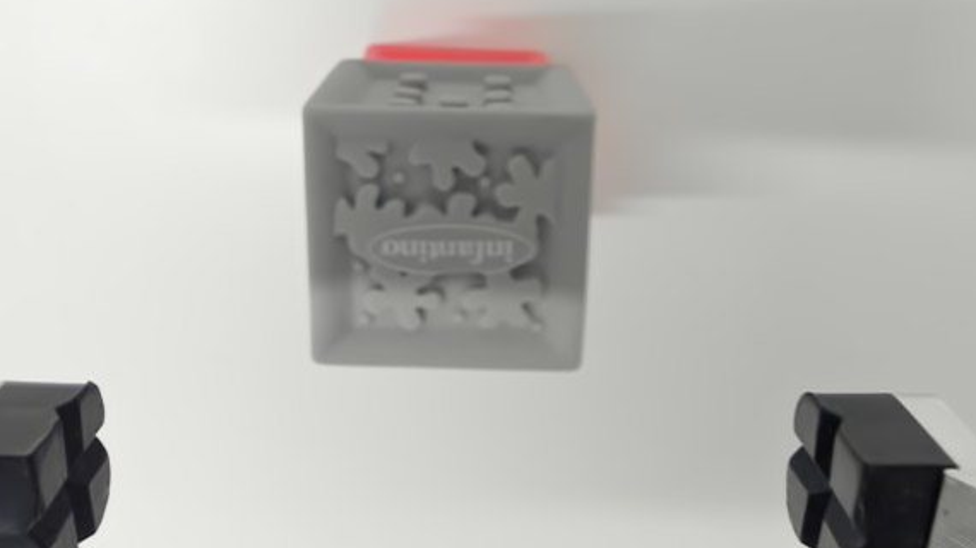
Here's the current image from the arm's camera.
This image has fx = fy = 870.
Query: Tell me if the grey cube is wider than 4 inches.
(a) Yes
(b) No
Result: b
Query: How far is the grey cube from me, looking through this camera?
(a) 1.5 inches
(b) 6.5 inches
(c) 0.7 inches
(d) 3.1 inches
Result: b
